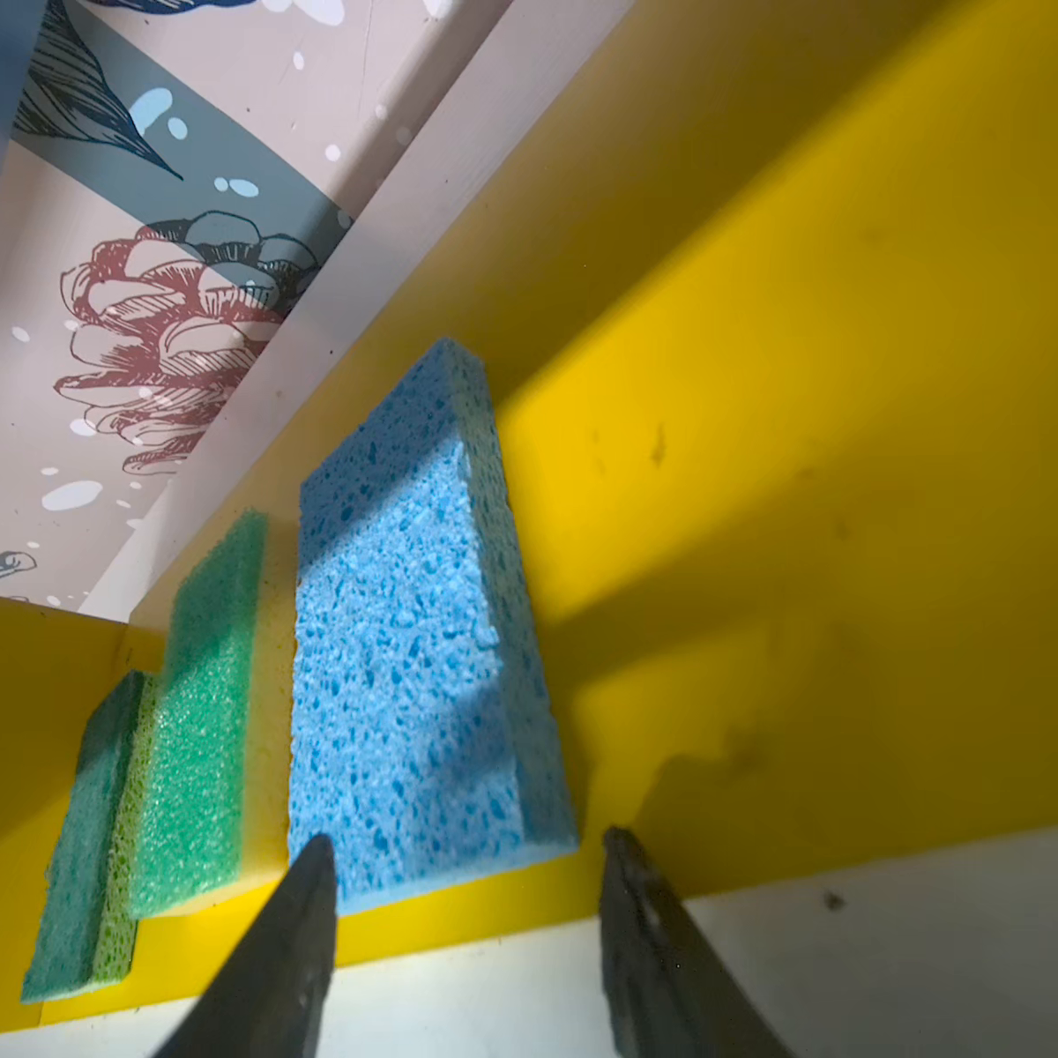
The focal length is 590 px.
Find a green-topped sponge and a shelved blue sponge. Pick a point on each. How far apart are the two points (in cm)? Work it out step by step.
Green-topped sponge: at (83, 953), depth ≈ 22.0 cm
Shelved blue sponge: at (430, 784), depth ≈ 11.0 cm
Difference across the image ≈ 17.2 cm
Depth difference = 22.0 - 11.0 = 11.0 cm
Total distance = √(difference across the image² + depth difference²) = √(17.2² + 11.0²) = 20.4 cm
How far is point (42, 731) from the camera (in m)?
0.322
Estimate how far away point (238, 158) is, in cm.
34.2
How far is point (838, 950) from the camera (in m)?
0.084
